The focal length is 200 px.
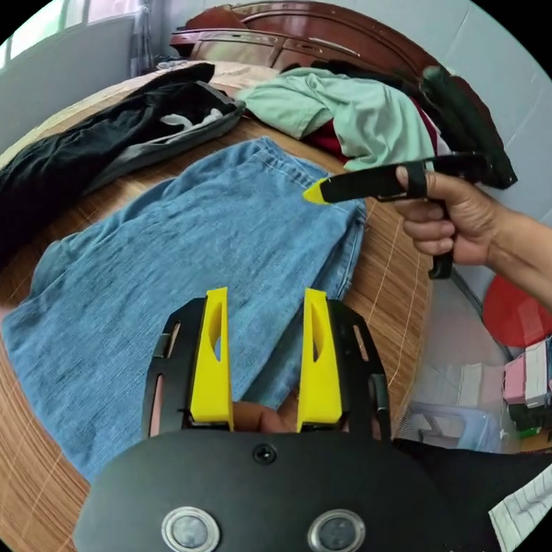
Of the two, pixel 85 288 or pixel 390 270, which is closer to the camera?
pixel 85 288

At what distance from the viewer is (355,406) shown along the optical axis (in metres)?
0.061

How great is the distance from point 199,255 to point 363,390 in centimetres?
25.4

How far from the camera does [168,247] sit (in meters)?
0.261

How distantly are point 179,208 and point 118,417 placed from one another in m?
0.306

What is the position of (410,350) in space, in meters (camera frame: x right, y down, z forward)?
(0.249, 0.129, 0.310)

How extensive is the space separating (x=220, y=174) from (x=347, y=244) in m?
0.274

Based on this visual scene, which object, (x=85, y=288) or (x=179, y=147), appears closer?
(x=85, y=288)

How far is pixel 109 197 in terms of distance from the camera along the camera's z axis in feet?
1.041

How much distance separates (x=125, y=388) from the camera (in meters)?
0.166

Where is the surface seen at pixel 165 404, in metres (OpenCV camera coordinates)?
(-0.039, 0.045, 0.056)

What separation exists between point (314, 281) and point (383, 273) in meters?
0.192

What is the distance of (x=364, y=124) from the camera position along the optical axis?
431mm

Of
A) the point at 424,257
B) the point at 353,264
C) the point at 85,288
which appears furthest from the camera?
the point at 424,257

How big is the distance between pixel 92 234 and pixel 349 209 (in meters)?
0.458

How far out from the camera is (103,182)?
1.034 feet

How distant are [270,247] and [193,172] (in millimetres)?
224

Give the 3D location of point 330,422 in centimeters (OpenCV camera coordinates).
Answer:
(2.0, 5.0, 5.8)

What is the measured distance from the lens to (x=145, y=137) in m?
0.362

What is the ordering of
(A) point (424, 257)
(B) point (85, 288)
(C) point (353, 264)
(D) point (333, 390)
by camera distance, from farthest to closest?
(A) point (424, 257)
(C) point (353, 264)
(B) point (85, 288)
(D) point (333, 390)

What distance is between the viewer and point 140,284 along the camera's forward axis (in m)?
0.230

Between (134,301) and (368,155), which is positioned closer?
(134,301)

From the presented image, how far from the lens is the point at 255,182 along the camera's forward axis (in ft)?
1.221
